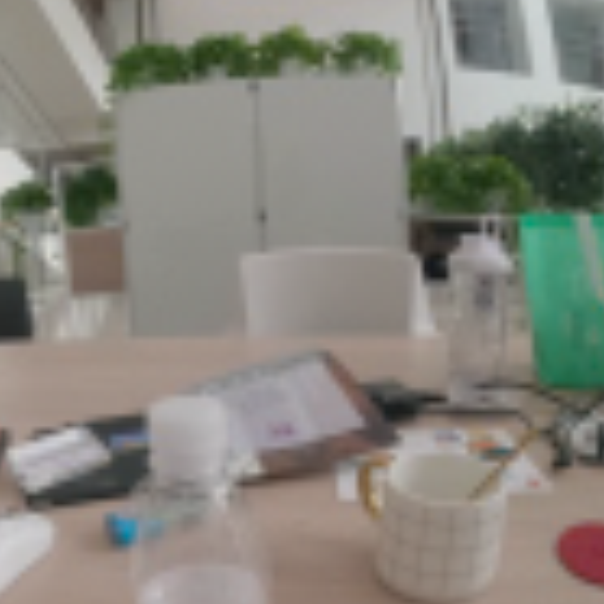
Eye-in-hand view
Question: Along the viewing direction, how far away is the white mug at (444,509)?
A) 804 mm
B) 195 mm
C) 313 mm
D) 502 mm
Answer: C

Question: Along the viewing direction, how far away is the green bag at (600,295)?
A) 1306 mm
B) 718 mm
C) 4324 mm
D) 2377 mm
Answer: B

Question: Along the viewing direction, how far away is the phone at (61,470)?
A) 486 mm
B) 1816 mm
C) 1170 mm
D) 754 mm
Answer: A

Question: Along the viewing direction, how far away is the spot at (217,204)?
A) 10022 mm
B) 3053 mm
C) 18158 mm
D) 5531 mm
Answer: B

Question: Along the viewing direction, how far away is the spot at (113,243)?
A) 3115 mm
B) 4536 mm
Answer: A

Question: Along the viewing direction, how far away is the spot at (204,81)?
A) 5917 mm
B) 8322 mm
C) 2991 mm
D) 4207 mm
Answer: C

